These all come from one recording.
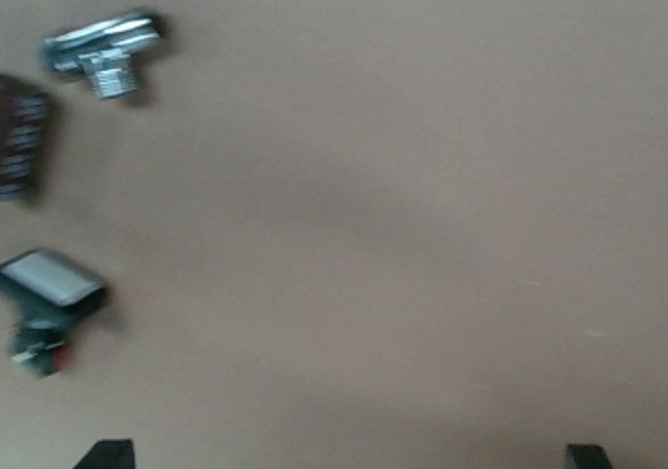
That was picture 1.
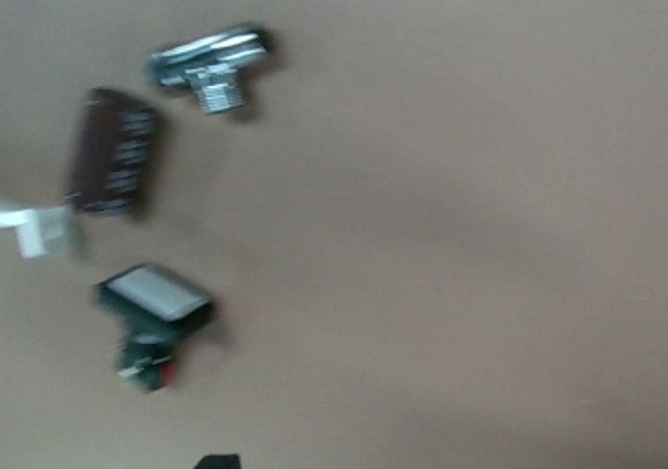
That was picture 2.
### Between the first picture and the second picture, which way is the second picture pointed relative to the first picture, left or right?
Left

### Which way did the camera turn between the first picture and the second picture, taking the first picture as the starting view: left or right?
Left

